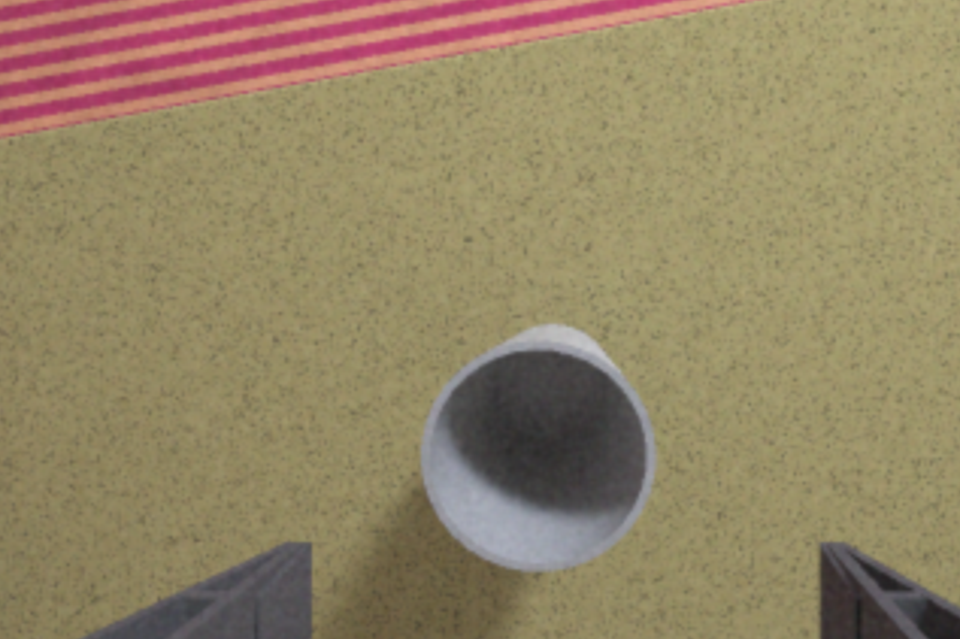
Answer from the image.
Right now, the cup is 25 centimetres from the gripper tips.
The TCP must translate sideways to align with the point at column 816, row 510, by 10 centimetres to the right.
